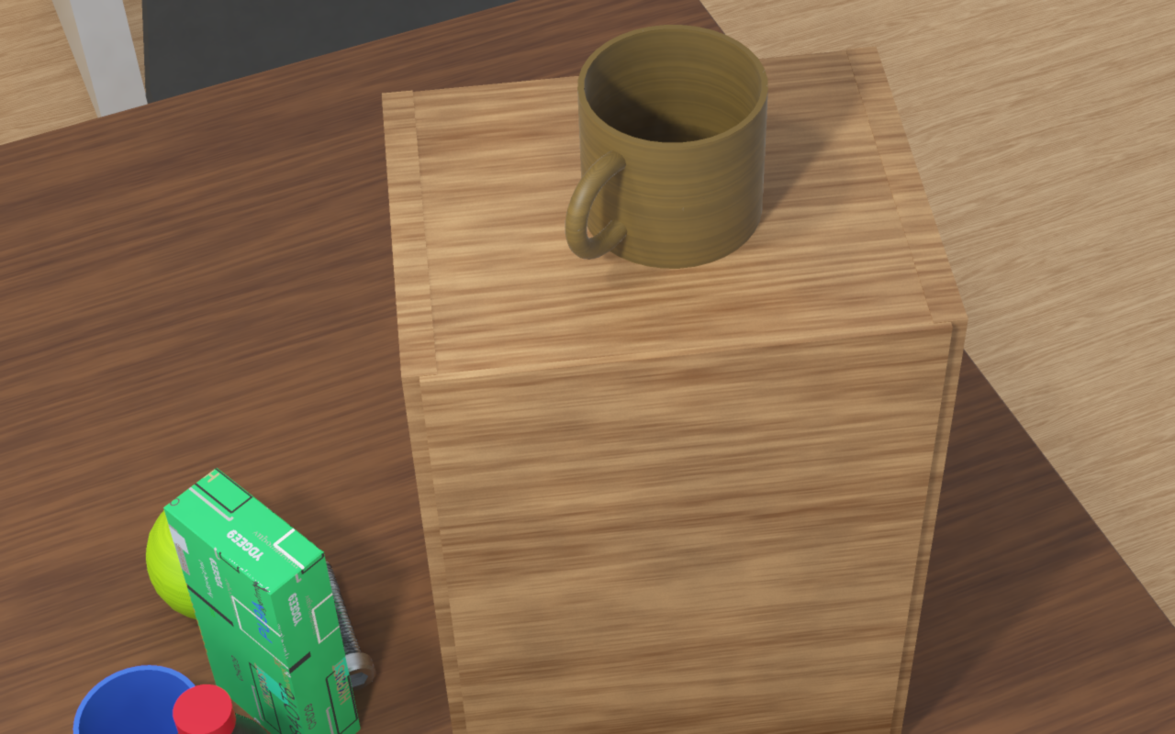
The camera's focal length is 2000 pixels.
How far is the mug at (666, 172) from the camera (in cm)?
95.5
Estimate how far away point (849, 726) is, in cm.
115.8
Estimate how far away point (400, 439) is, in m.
1.356
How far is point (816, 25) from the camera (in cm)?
284.2
